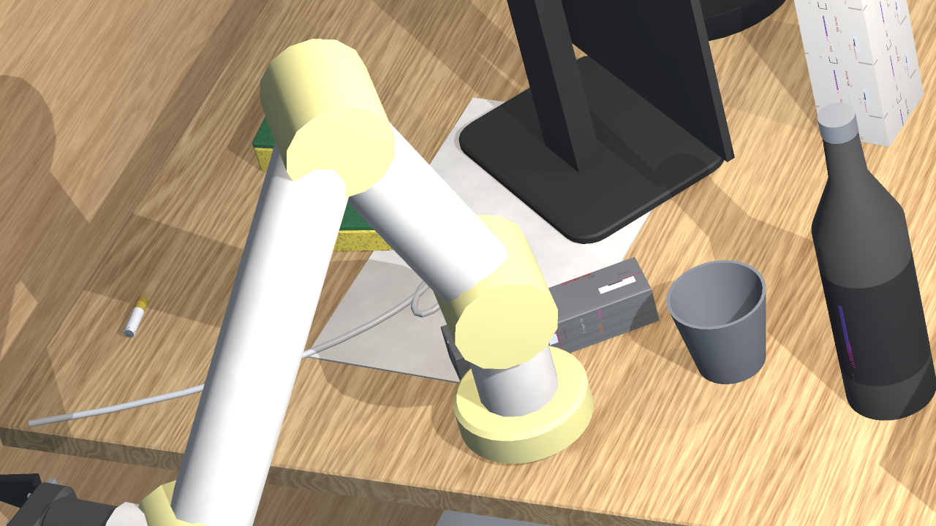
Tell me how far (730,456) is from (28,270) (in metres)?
0.760

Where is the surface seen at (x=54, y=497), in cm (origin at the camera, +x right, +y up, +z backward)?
(-33.2, -18.8, -326.4)

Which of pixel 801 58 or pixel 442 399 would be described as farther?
pixel 801 58

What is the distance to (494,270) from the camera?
10.848 ft

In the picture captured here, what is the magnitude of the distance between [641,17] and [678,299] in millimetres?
239

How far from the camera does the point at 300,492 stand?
4.331 metres

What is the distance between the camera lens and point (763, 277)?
11.174 ft

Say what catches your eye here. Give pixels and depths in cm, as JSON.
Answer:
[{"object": "battery", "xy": [136, 316], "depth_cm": 364.6}]

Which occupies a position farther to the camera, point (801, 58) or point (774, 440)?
point (801, 58)

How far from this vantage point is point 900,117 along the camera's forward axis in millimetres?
3620

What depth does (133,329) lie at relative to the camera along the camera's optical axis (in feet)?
11.928

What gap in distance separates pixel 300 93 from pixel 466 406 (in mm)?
384

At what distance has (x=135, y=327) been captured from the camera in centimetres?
363.9

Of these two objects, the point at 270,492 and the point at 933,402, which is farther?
the point at 270,492

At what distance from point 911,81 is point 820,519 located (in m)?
0.512

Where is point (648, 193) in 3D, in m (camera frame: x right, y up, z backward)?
(0.161, 0.061, -3.617)

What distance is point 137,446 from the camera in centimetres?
353.4

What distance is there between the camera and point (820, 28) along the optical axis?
3.551 metres
